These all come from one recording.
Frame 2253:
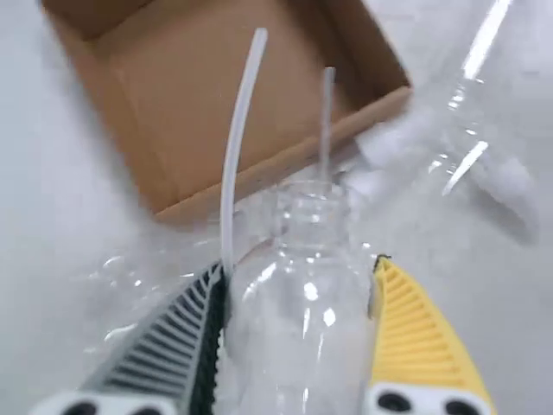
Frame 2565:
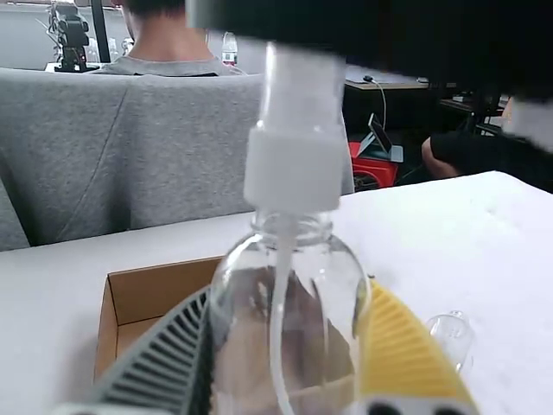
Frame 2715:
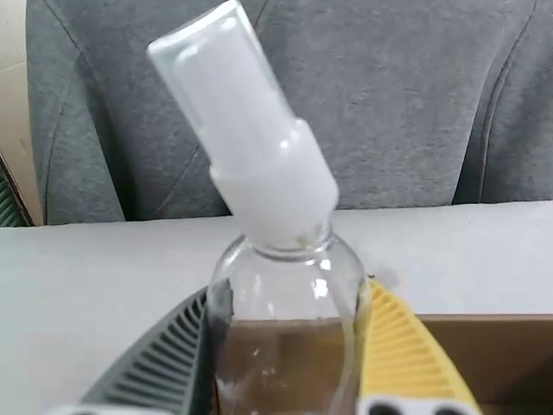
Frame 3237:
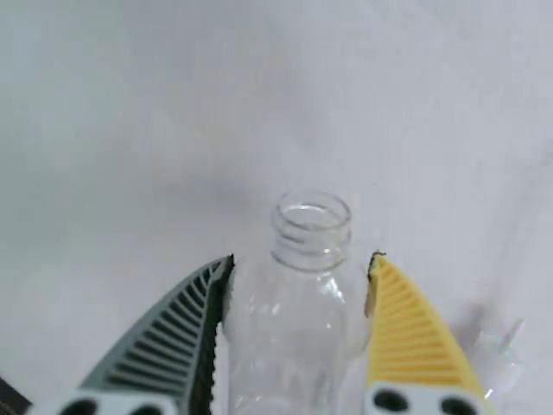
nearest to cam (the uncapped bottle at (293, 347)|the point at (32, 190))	uncapped bottle at (293, 347)
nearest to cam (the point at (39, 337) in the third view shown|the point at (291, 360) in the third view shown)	point at (291, 360) in the third view shown
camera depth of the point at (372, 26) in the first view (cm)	19.4
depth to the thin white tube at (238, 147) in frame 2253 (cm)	25.5
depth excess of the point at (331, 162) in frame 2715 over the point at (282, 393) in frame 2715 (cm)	22.1
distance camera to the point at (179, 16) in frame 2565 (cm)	55.2
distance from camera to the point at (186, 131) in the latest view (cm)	18.8
